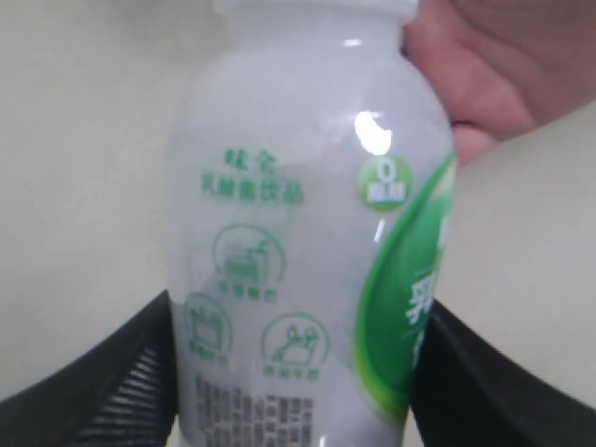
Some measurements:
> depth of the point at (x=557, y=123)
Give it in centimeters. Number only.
24.0
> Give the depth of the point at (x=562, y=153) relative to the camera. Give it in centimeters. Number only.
24.3
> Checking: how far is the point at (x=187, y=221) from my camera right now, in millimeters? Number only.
78
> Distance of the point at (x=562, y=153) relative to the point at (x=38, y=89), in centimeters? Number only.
27.5
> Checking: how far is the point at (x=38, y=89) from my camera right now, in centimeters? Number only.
24.1
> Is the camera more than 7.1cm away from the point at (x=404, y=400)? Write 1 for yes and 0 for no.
1
